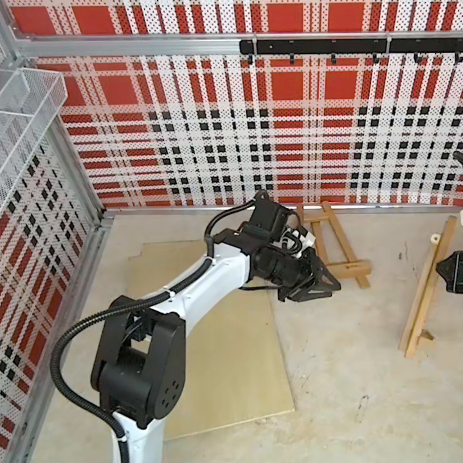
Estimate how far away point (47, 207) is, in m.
1.061
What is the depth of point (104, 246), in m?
1.179
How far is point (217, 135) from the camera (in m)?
1.111
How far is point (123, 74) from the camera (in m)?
0.977
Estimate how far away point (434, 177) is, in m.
1.232
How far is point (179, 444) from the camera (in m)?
0.852
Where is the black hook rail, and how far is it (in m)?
(290, 45), 0.898 m
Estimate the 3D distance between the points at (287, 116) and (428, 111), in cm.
32.1
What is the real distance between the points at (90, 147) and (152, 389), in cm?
79.0
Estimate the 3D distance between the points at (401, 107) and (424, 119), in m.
0.066
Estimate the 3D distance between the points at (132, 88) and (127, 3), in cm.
18.1
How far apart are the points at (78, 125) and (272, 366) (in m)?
0.697
